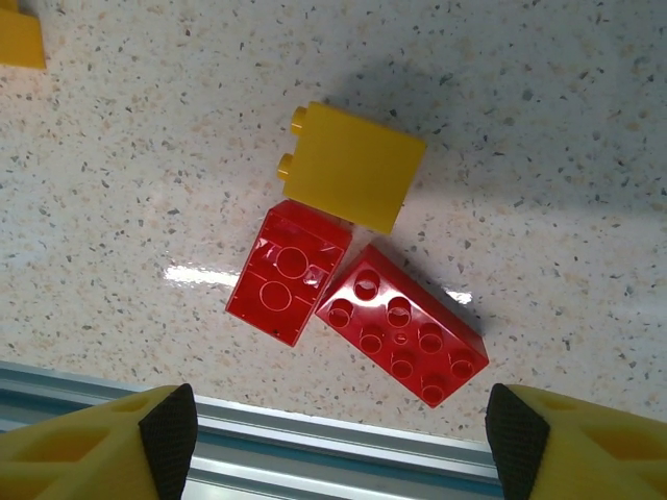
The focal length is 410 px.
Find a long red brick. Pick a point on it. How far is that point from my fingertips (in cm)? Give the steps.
Where the fingertips would meet: pixel (341, 405), depth ≈ 9.3 cm
Long red brick: pixel (401, 339), depth ≈ 15.7 cm
Forward = object depth − fingertip depth = 15.7 − 9.3 = 6.4 cm
Right of the fingertips ≈ 2.4 cm
Down from the fingertips ≈ -0.2 cm
Distance = √(forward² + right² + down²) = √(6.4² + 2.4² + (-0.2)²) = 6.8 cm
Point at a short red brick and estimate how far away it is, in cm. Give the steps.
Pixel: (287, 273)
Edges: (251, 250), (326, 289)
Span in the image = √((326 − 251)² + (289 − 250)²) = 85 px
Actual span ≈ 3.2 cm
Depth = focal length × actual span ÷ span in the image = 410 × 3.2 ÷ 85 = 15.4 cm
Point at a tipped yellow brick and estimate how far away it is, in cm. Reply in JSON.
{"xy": [354, 165], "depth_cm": 12.8}
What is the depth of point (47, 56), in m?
0.167
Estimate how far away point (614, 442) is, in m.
0.069
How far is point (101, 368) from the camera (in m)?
0.217
